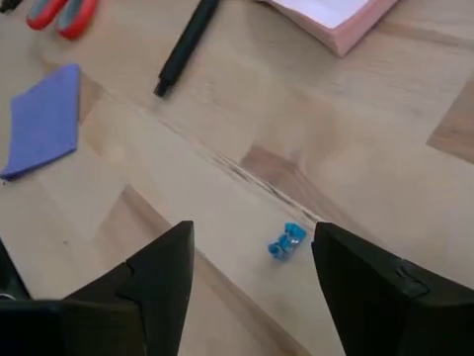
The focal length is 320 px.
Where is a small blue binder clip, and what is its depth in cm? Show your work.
Position in the image: (286, 240)
Edges: (274, 258), (300, 225)
Apparent span = √((300 − 274)² + (258 − 225)²) = 42 px
Actual span ≈ 1.7 cm
Distance = focal length × actual span / apparent span = 320 × 1.7 / 42 = 13.0 cm
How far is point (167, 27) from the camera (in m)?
0.21
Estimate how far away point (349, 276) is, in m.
0.08
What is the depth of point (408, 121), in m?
0.12
